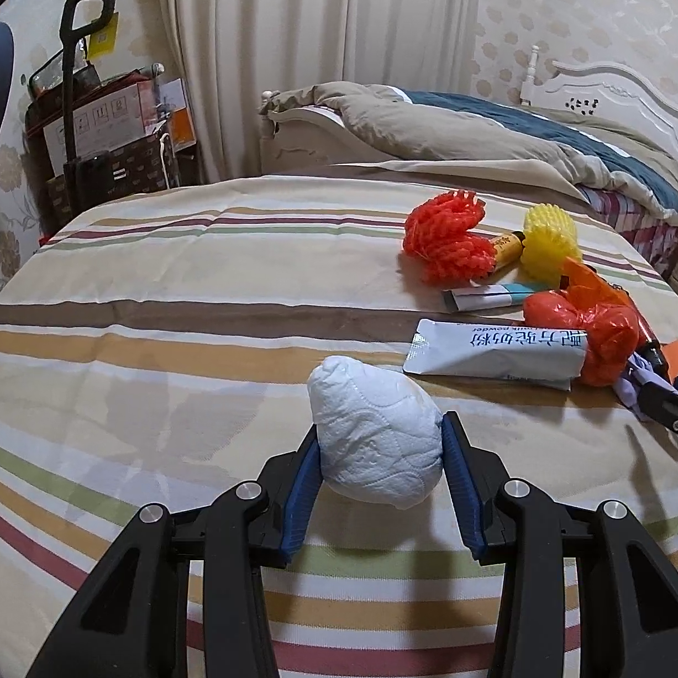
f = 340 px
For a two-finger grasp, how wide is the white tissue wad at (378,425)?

It's about 40 millimeters across.

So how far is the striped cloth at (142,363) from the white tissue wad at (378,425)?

I'd say 150 millimeters.

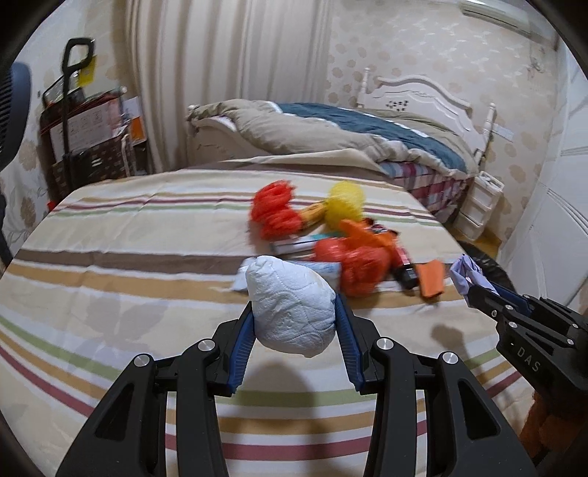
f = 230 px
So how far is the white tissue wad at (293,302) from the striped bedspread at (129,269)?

I'd say 201 millimeters.

